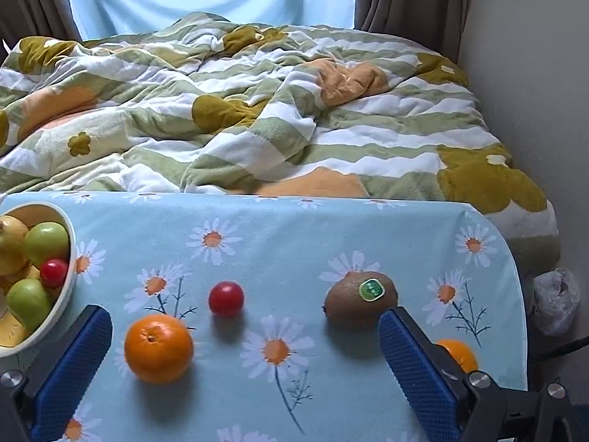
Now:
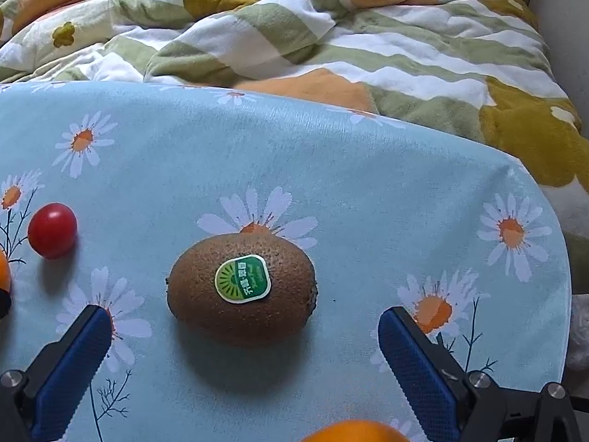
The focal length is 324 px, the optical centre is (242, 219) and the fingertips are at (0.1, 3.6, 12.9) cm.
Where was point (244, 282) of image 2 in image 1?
[373, 291]
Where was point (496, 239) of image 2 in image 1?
[467, 251]
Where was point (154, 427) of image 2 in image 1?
[331, 397]
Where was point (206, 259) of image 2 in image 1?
[348, 287]
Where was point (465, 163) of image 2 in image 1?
[442, 216]
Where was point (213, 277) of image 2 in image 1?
[358, 293]
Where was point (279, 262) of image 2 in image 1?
[382, 279]
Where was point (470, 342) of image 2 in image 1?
[469, 302]
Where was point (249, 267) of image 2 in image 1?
[372, 284]
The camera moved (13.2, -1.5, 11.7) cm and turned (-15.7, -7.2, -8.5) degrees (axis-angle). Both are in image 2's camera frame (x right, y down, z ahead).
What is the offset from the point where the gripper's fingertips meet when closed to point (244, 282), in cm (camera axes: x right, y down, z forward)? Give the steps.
Same point in image 1: (373, 291)
Lens distortion: too large to triangulate
Depth ≈ 12.1 cm
Right of the camera = (x - centre x) · depth / focal length = (244 - 242) · 12.1 / 324 = 0.1 cm
Down from the camera = (y - centre y) · depth / focal length = (282 - 219) · 12.1 / 324 = 2.4 cm
From the fingertips = (right, down, depth) - fingertips = (0.1, 2.4, 12.1) - (0.1, 3.6, 12.9) = (0.0, -1.2, -0.8) cm
Would closing now pinch that exact spot? maybe
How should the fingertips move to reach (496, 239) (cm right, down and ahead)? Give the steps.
Same point in image 1: (467, 251)
Lens distortion: too large to triangulate
Depth ≈ 14.3 cm
Right of the camera ≈ 14.6 cm
Down from the camera ≈ 1.1 cm
From the fingertips = (right, down, depth) - fingertips = (14.6, 1.1, 14.3) - (0.1, 3.6, 12.9) = (14.5, -2.5, 1.4) cm
Would closing now pinch that exact spot? no
